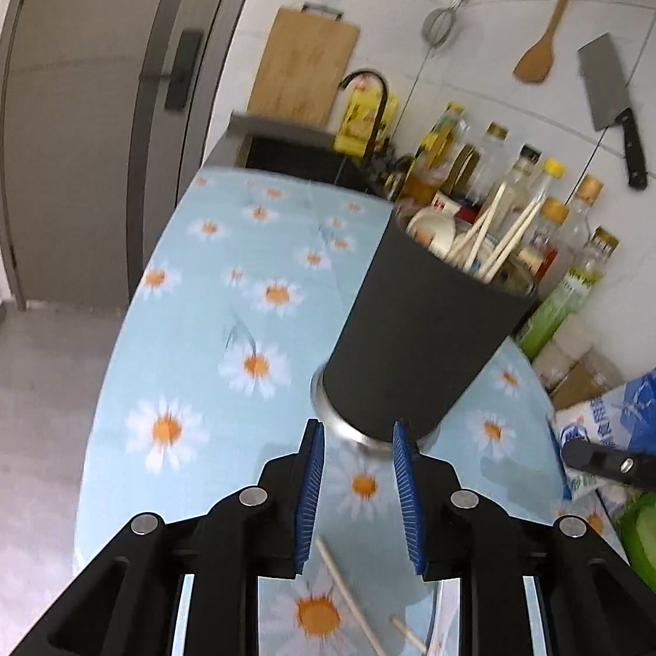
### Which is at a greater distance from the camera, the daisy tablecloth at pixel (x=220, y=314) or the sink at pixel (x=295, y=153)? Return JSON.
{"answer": "sink"}

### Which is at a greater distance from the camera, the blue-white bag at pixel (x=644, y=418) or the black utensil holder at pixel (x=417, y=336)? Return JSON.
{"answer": "blue-white bag"}

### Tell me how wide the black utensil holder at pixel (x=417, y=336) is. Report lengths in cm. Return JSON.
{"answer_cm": 9.6}

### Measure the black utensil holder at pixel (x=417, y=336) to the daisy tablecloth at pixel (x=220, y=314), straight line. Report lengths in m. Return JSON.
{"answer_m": 0.208}

